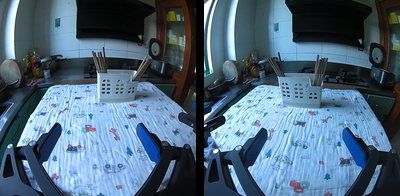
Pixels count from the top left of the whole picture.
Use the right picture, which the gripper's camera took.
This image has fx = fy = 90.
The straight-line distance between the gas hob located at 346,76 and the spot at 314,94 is 26.4 inches.
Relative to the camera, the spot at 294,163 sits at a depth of 7.9 inches.
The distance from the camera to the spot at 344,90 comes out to 22.9 inches.
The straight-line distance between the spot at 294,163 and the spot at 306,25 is 47.9 inches.
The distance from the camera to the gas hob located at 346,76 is 34.3 inches.
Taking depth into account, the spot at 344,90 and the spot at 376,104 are 17.5 inches apart.
